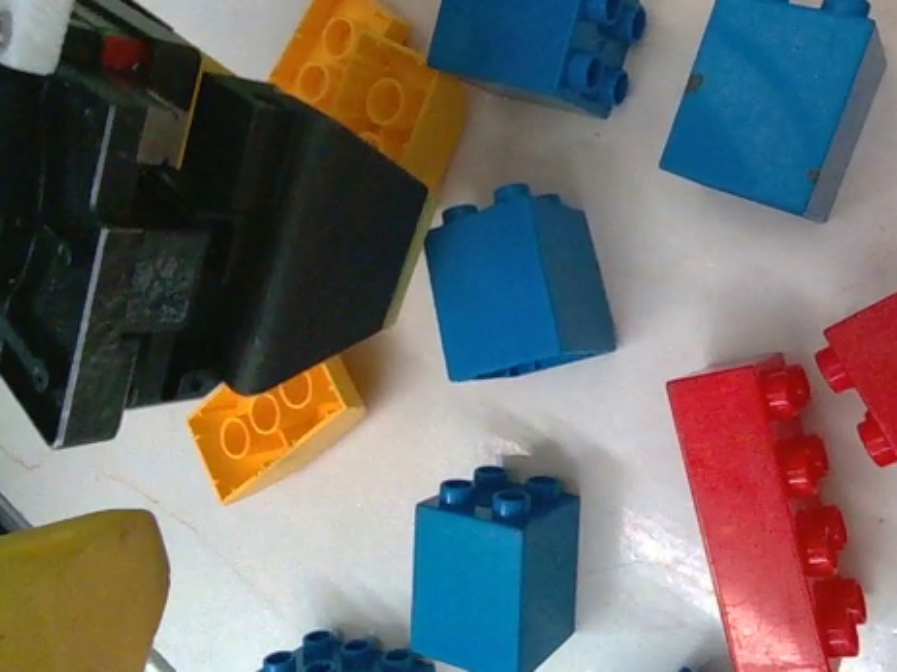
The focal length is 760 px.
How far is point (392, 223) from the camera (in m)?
0.16
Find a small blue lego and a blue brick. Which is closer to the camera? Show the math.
Small blue lego: pixel (493, 539), depth: about 18.1 cm
Blue brick: pixel (781, 86), depth: about 14.9 cm
Depths: 14.9 < 18.1
Closer: blue brick
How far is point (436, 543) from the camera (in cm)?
18.8
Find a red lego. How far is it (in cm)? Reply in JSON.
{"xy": [791, 616], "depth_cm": 14.8}
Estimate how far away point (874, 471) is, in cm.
16.9
